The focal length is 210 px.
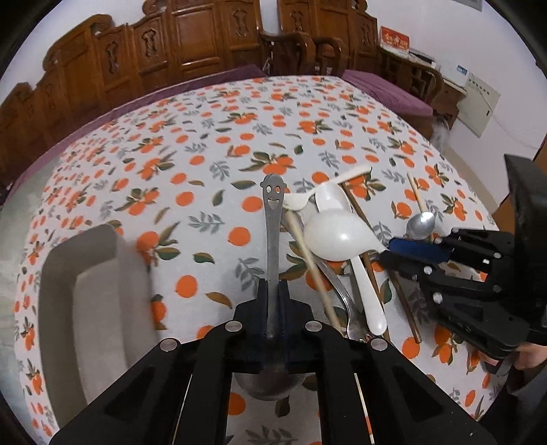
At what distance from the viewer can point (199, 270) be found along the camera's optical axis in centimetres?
17.7

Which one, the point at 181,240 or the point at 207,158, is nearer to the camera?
the point at 181,240

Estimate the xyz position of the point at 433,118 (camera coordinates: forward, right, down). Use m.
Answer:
(0.751, 0.857, -0.611)

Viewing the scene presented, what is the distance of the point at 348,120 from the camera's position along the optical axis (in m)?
0.328

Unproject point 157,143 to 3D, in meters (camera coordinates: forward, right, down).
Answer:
(0.288, -0.192, -0.149)

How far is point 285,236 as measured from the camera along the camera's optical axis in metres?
0.197

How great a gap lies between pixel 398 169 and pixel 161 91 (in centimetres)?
104.9

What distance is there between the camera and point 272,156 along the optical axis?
25.9 centimetres

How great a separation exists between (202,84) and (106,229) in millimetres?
915

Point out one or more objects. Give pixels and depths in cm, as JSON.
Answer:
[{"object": "matte tablecloth", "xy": [212, 144], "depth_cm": 27.6}, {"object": "dull metal spoon", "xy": [272, 240], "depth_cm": 14.0}]

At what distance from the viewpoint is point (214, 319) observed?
15.4 cm

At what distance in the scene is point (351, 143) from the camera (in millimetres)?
284

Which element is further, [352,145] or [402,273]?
[352,145]

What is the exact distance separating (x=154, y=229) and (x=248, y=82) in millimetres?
454

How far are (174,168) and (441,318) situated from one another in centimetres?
32.1

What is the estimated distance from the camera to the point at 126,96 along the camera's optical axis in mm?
723

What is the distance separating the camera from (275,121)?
0.311 meters

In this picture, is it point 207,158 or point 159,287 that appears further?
point 207,158
